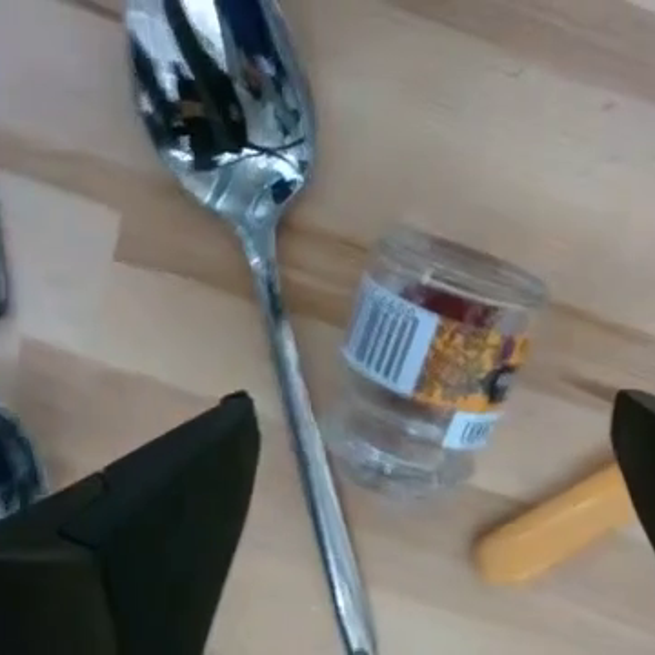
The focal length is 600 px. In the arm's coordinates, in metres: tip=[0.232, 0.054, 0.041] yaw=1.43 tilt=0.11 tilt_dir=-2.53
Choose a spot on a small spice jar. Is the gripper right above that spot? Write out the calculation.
Small spice jar: at (426, 372)
Going straight down, the gripper lands at: (451, 397)
Error right in the picture ~ -0.005 m
Error up in the picture ~ 0.005 m
Picture right, in the arm's axes = (cos(yaw), sin(yaw)) = (cos(1.43), sin(1.43)) = (0.140, 0.990)
Picture up, in the arm's axes = (-sin(yaw), cos(yaw)) = (-0.990, 0.140)
Move = error right * picture right + error up * picture up = -0.005 * (0.140, 0.990) + 0.005 * (-0.990, 0.140) = (-0.006, -0.004) m
Goal = tip + move = (0.232, 0.054) + (-0.006, -0.004) = (0.226, 0.050) m
Distance to move = sqrt((-0.006)**2 + (-0.004)**2) = 0.007 m
Lined up (within 0.02 m)? 0.007 < 0.02, so yes
